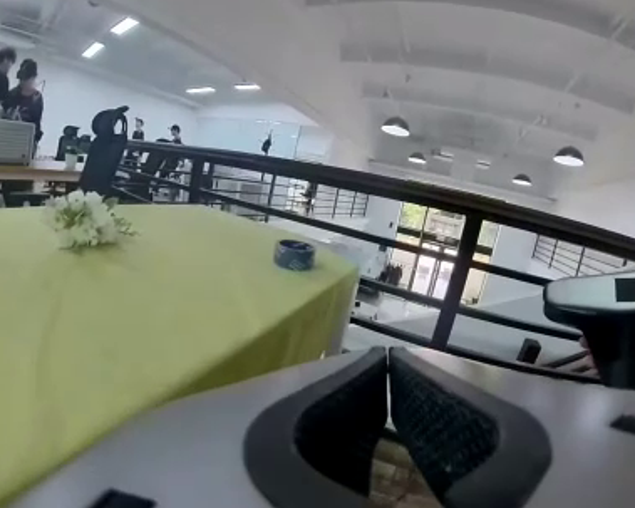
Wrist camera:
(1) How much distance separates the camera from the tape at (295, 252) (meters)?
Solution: 0.536 m.
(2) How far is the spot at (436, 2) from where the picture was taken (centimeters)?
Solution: 206.7 cm.
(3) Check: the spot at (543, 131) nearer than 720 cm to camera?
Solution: Yep.
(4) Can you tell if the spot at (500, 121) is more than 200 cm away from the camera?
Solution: Yep.
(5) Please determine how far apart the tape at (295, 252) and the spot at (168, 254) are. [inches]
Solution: 10.0 in.
